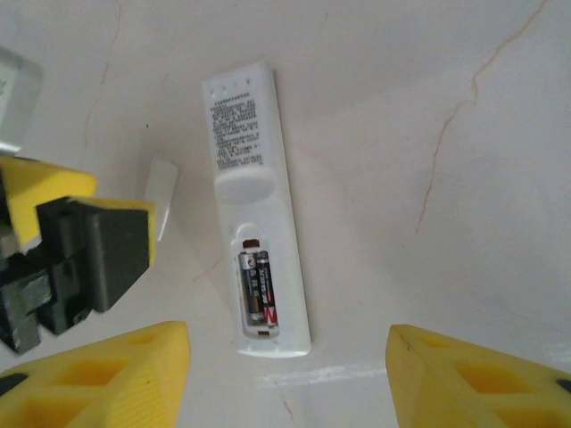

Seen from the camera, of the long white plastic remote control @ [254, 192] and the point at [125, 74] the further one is the point at [125, 74].
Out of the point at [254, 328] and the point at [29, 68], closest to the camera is the point at [29, 68].
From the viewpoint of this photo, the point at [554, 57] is 16.6 centimetres away.
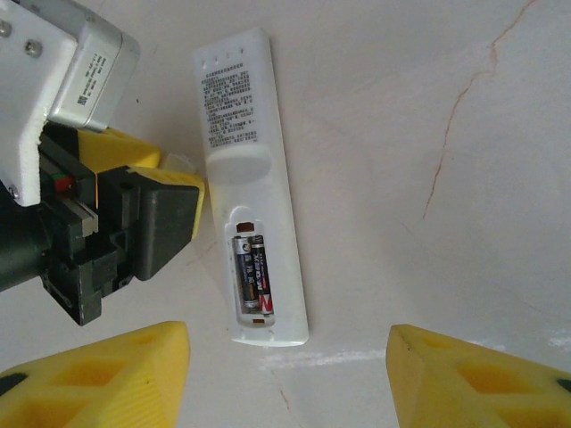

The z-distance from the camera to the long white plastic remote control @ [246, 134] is 19.4 centimetres.
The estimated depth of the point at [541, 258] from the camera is 16.1 centimetres.
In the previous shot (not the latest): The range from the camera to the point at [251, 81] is 20.9 centimetres.
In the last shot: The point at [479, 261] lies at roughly 17.2 centimetres from the camera.
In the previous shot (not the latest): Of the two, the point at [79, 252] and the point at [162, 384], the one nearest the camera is the point at [162, 384].
